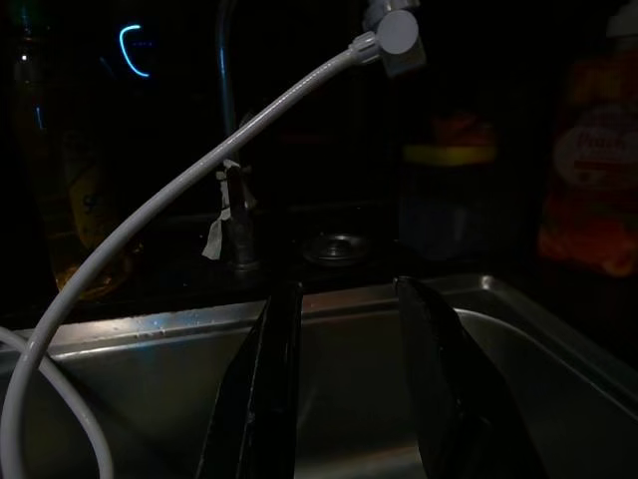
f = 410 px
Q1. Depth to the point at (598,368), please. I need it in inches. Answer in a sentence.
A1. The point at (598,368) sits about 11.6in away.

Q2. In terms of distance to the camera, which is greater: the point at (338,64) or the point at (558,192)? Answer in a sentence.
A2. That would be the point at (558,192).

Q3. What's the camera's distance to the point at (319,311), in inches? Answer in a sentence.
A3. That's 14.5in.

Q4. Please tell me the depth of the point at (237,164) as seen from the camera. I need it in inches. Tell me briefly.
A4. Approximately 14.2in.

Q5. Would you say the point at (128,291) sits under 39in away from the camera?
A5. yes

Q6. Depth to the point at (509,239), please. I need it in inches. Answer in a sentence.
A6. It's 17.7in away.

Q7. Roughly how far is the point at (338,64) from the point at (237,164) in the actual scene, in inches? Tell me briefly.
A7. approx 5.1in

